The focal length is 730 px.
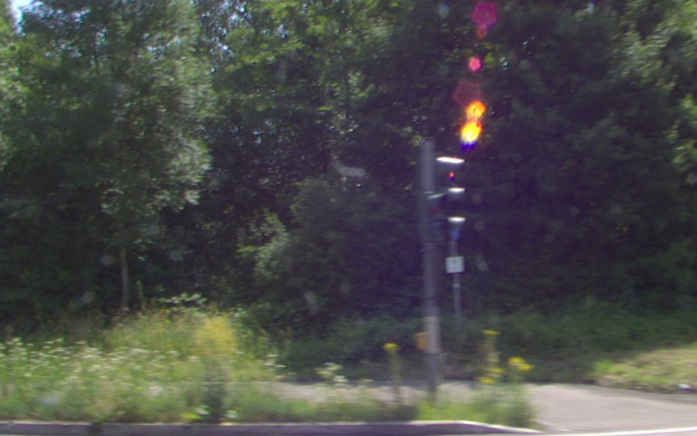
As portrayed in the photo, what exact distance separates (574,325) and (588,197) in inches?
135

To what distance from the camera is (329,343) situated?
1473 cm

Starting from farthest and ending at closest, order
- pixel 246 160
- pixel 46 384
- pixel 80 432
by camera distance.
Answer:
pixel 246 160, pixel 46 384, pixel 80 432

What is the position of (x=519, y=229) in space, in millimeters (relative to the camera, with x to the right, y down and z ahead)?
(4299, 281, 18067)

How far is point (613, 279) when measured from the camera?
16.7m

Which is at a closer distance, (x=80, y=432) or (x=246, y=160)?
(x=80, y=432)

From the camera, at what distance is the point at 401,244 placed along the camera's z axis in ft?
56.3

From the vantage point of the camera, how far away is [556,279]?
1684cm

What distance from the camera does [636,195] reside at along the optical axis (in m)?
16.6

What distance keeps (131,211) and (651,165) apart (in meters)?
12.1

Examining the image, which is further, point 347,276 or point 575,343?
point 347,276

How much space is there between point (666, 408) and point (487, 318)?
6.82 metres

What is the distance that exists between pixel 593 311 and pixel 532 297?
4.73ft

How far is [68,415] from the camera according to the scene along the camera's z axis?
8.64 m

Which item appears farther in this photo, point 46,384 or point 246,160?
point 246,160

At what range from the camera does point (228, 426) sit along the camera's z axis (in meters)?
8.16

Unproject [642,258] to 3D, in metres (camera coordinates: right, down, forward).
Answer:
(6.84, 0.90, 16.43)

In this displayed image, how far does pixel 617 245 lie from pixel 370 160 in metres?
6.72

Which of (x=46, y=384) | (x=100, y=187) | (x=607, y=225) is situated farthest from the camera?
(x=100, y=187)

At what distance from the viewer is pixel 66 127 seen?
58.2 ft

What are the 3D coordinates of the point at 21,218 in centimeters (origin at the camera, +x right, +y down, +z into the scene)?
(-779, 6, 1854)

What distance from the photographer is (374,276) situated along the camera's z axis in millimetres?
16458

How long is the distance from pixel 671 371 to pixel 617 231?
7.31 m
